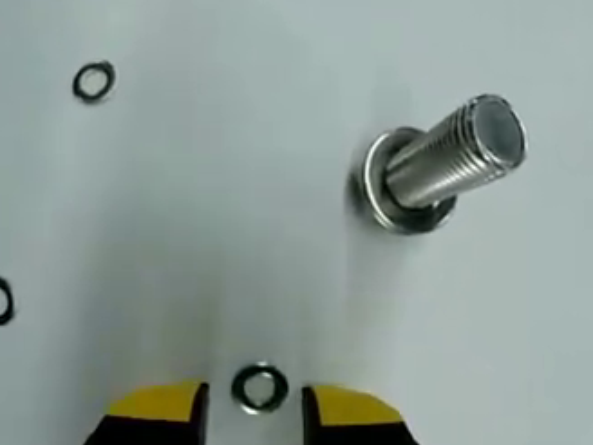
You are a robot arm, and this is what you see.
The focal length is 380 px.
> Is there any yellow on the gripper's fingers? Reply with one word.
Yes
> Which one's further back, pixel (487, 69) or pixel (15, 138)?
Pixel (487, 69)
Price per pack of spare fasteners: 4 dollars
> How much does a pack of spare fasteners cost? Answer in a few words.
4 dollars per pack
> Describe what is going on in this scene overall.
A gripper with black and yellow fingers is positioned around a small metal ring on a plain, pale surface. A shiny threaded bolt stands to the upper right, and two more small rings lie on the left, one of them cut off by the edge of the photo.
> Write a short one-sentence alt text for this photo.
A gripper reaches toward a small metal ring on a pale surface, with a bolt and other rings nearby.
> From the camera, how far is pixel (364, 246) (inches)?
Approx. 5.3 in
